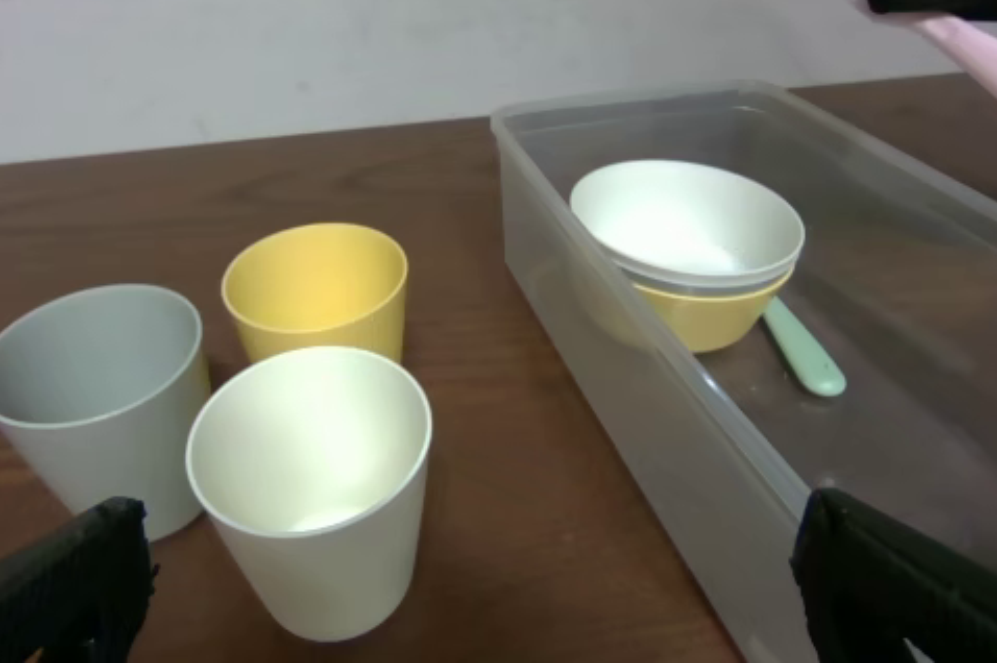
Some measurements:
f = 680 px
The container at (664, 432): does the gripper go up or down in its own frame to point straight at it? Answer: down
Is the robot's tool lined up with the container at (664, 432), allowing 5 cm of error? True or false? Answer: false
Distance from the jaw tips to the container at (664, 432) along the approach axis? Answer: 13.0 cm
